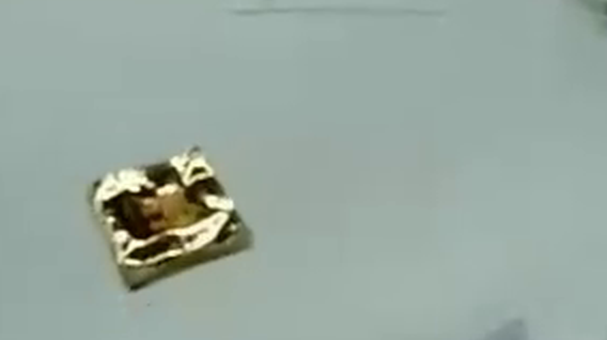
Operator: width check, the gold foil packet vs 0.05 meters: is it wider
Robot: Yes
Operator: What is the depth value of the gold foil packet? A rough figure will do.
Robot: ~0.22 meters
